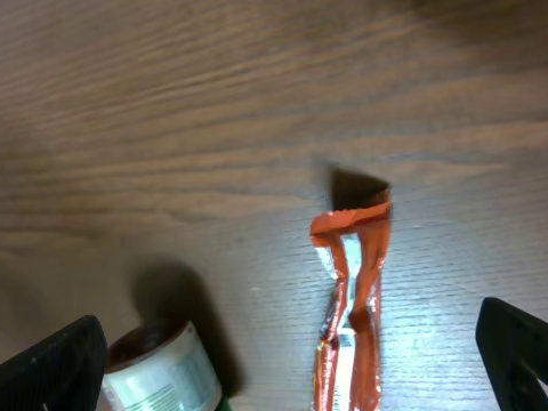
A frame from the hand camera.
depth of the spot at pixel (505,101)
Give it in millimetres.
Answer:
182 millimetres
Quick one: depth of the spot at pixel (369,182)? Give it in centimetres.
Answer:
21.3 centimetres
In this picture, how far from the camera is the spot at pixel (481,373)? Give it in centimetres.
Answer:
22.1 centimetres
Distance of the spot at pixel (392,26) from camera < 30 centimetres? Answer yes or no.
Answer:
yes
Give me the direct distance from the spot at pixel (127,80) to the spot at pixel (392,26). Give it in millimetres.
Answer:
166 millimetres
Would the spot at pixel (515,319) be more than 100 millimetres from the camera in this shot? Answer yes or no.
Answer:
no
